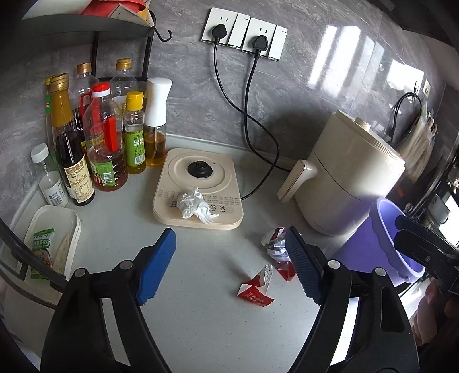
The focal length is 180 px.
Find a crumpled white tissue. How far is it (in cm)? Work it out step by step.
Pixel: (195, 205)
Opposite edges: (182, 218), (205, 201)
Apparent span = √((205 − 182)² + (218 − 201)²) = 29 px
Real span ≈ 4.9 cm
Depth = focal length × real span / apparent span = 180 × 4.9 / 29 = 30.4 cm
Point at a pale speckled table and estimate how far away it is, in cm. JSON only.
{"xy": [201, 316], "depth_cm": 19.8}
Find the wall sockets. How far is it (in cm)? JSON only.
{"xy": [244, 37], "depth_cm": 27.9}
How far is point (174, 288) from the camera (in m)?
0.220
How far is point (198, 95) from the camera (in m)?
0.374
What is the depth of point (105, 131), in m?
0.240
